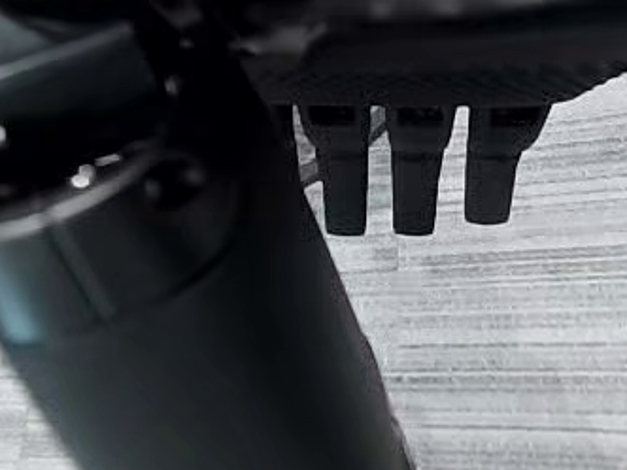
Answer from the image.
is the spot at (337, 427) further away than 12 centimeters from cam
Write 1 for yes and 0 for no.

0

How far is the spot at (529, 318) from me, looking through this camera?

~57.4 centimeters

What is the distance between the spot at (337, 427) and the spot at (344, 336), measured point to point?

~1.2 centimeters

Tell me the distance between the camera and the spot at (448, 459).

~56.3 centimeters

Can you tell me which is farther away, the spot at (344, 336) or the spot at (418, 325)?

the spot at (418, 325)

